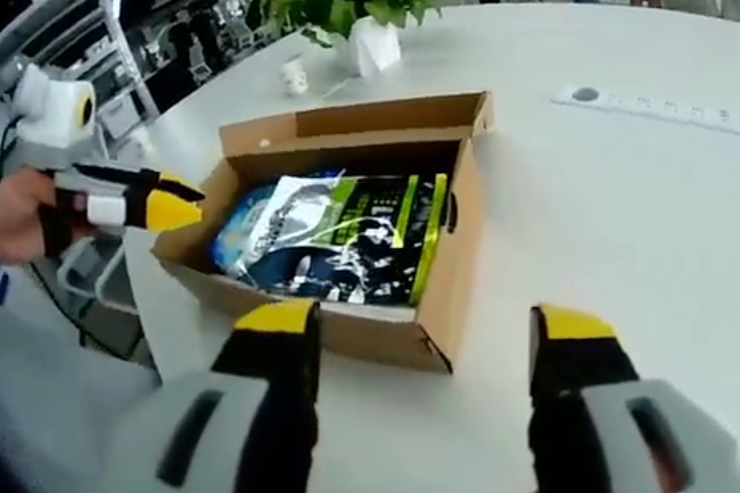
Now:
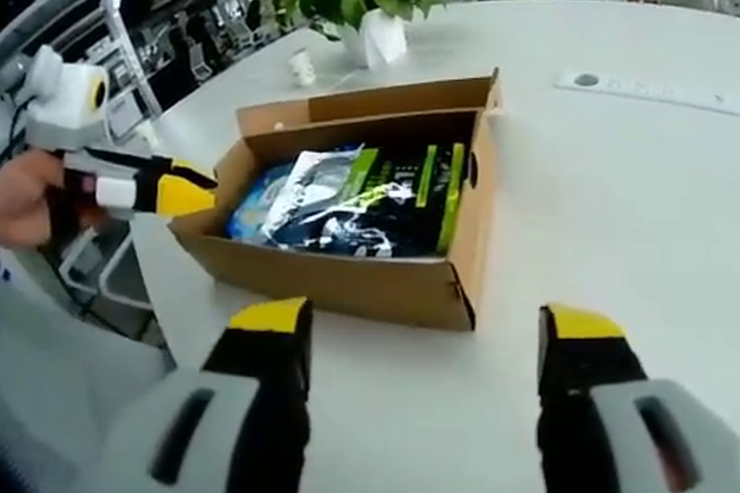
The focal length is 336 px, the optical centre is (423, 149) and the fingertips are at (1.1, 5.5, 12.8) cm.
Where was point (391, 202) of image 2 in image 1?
[367, 240]
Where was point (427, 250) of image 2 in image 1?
[400, 299]
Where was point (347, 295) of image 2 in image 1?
[326, 332]
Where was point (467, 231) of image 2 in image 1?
[441, 281]
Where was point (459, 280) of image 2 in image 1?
[429, 337]
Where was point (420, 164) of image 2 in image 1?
[400, 198]
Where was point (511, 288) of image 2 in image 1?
[496, 315]
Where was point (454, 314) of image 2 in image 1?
[429, 362]
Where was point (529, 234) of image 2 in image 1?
[517, 258]
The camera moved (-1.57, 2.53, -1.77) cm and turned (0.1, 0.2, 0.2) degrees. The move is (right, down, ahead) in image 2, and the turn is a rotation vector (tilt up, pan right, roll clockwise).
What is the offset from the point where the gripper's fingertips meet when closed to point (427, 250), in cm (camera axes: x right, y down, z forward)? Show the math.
Same point in image 1: (400, 299)
Lens distortion: too large to triangulate
Estimated depth ≈ 20.0 cm
Right of the camera ≈ 0.2 cm
Down from the camera ≈ 6.2 cm
Offset = (right, down, depth) - fingertips = (0.2, 6.2, 20.0) - (1.1, 5.5, 12.8) = (-0.9, 0.7, 7.2) cm
Is that point where the fingertips would close? no
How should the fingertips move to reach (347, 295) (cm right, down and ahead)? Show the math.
Same point in image 1: (326, 332)
Lens distortion: too large to triangulate
Estimated depth ≈ 21.5 cm
Right of the camera ≈ -5.3 cm
Down from the camera ≈ 10.2 cm
Offset = (right, down, depth) - fingertips = (-5.3, 10.2, 21.5) - (1.1, 5.5, 12.8) = (-6.4, 4.7, 8.7) cm
Is that point where the fingertips would close? no
